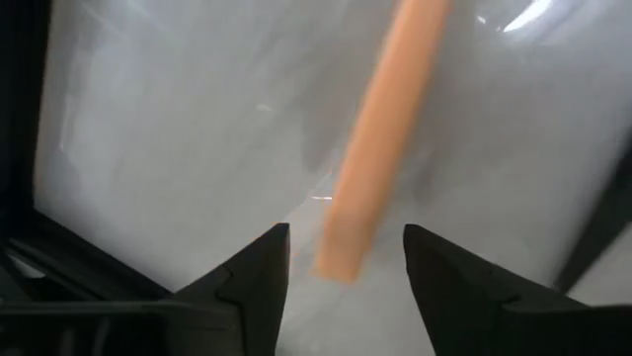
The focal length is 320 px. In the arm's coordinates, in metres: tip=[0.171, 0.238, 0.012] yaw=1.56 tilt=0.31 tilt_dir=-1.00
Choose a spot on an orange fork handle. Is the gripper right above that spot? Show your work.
Orange fork handle: pixel (374, 148)
Where the gripper would land: (355, 213)
Error right in the picture ≈ 0.006 m
Error up in the picture ≈ 0.027 m
Picture right, in the arm's axes = (cos(yaw), sin(yaw)) = (cos(1.56), sin(1.56)) = (0.011, 1.000)
Picture up, in the arm's axes = (-sin(yaw), cos(yaw)) = (-1.000, 0.011)
Move = error right × picture right + error up × picture up = 0.006 × (0.011, 1.000) + 0.027 × (-1.000, 0.011) = (-0.027, 0.006) m
Target = tip + move = (0.171, 0.238) + (-0.027, 0.006) = (0.144, 0.244) m
Distance to move = √((-0.027)² + 0.006²) = 0.028 m
Lined up (within 0.02 m)? 0.028 ≥ 0.02, so no
